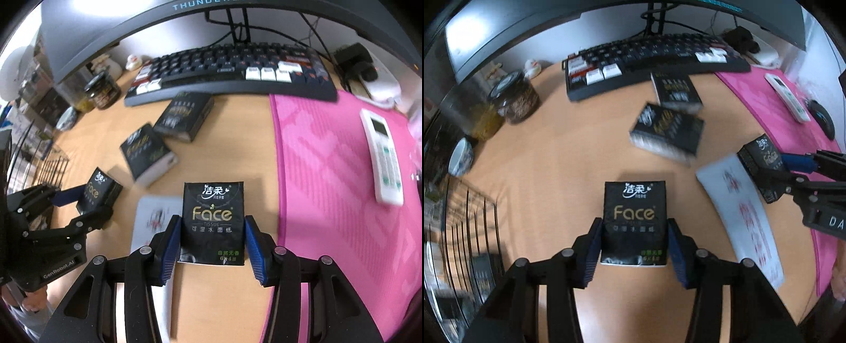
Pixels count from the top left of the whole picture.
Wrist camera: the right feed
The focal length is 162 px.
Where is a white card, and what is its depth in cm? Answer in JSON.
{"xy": [742, 216], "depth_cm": 11.7}
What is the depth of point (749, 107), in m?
0.158
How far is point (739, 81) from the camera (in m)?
0.170
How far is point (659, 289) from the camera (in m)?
0.103
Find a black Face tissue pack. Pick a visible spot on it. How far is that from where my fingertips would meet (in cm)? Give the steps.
Where the fingertips would meet: pixel (634, 220), depth ≈ 13.1 cm
Black Face tissue pack: pixel (635, 222), depth ≈ 11.0 cm
Forward = object depth − fingertip depth = 11.0 − 13.1 = -2.1 cm
Right of the fingertips ≈ 0.1 cm
Down from the fingertips ≈ -0.4 cm
Straight-line distance = √(forward² + right² + down²) = √((-2.1)² + 0.1² + (-0.4)²) = 2.1 cm
